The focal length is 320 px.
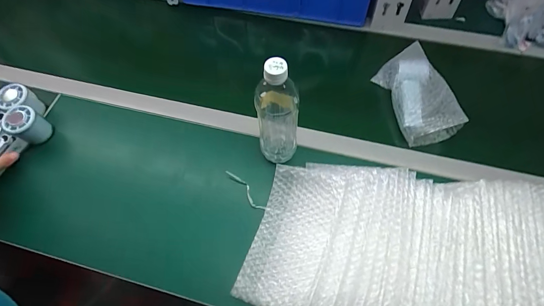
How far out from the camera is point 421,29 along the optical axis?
74.4cm

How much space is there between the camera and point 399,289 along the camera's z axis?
0.414m

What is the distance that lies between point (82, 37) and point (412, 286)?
1277 millimetres

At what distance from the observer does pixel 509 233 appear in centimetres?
42.8

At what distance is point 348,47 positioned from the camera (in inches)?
32.29

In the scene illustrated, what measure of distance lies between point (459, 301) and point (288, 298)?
0.217 metres

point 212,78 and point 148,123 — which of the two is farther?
point 212,78

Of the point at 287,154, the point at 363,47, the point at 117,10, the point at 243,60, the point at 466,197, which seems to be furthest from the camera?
the point at 243,60

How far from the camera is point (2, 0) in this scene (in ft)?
3.479

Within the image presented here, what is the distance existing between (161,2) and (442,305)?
2.912 feet

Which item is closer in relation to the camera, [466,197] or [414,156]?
[466,197]

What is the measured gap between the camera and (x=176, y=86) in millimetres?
1298

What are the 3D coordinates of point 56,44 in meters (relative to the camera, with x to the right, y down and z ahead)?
(-0.823, -0.412, 1.213)

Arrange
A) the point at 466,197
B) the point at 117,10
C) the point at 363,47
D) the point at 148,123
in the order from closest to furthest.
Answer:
1. the point at 466,197
2. the point at 148,123
3. the point at 363,47
4. the point at 117,10

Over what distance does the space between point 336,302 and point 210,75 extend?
0.975 m

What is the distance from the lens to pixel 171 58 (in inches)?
44.20

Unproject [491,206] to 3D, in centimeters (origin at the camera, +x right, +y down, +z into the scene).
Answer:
(30.8, 7.5, 44.7)

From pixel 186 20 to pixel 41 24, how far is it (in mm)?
633

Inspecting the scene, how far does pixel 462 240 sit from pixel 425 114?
23.9 cm

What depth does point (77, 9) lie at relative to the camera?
3.303 feet

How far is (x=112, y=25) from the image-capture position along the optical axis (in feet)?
3.343

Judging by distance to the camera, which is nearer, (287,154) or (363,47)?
(287,154)

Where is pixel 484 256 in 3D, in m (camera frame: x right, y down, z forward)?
(0.279, 0.135, 0.418)
